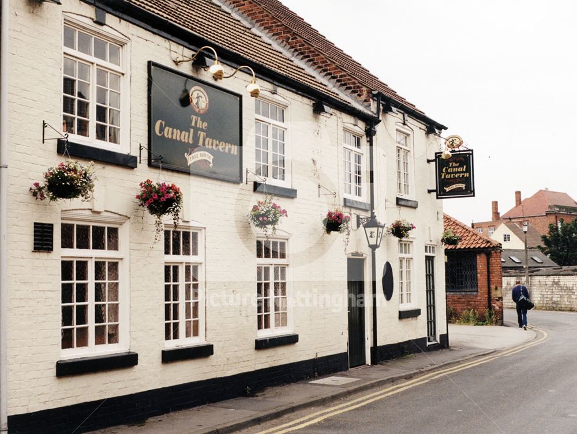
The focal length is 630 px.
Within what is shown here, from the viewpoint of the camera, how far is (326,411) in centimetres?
1021

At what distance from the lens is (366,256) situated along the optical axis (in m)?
15.5

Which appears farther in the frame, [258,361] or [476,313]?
[476,313]

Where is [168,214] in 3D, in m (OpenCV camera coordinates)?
(-1.81, -0.04, 9.50)

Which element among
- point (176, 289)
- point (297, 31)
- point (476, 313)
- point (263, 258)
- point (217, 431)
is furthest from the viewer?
point (476, 313)

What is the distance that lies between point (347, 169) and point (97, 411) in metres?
8.76

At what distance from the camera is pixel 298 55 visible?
16781 mm

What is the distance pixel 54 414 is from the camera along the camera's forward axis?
7777 millimetres

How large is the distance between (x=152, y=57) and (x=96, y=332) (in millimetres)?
4242

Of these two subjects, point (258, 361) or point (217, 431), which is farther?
point (258, 361)

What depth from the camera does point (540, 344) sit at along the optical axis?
1947cm

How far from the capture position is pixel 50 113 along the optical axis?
26.6 ft

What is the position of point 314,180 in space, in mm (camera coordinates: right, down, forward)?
(556, -799, 13664)

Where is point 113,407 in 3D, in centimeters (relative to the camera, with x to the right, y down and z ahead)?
(-238, 261, 862)

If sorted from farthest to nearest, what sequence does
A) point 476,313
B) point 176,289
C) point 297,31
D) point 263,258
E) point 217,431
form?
point 476,313 → point 297,31 → point 263,258 → point 176,289 → point 217,431

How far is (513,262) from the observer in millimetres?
58812

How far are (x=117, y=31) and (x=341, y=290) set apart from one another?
7.79 metres

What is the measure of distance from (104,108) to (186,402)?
4655 mm

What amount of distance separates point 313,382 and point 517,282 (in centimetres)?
3022

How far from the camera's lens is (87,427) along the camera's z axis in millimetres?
8180

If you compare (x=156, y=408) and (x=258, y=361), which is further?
(x=258, y=361)

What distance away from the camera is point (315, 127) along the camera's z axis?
13.9m

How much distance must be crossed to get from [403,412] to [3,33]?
305 inches
